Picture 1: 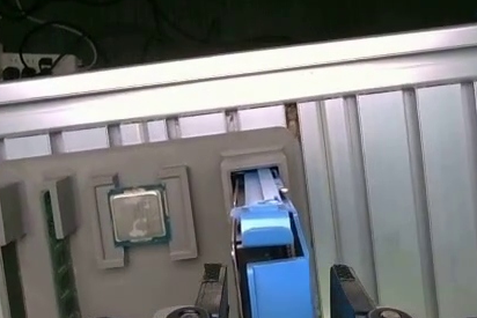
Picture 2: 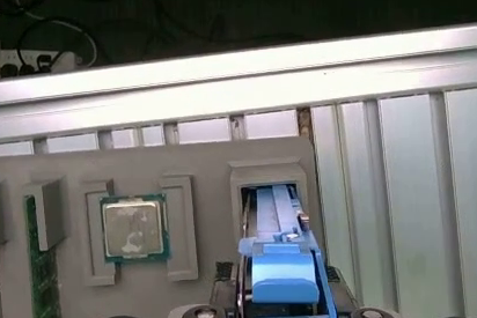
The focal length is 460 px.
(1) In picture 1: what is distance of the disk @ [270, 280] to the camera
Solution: 14.9 cm
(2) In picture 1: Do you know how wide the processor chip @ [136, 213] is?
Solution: 3.6 cm
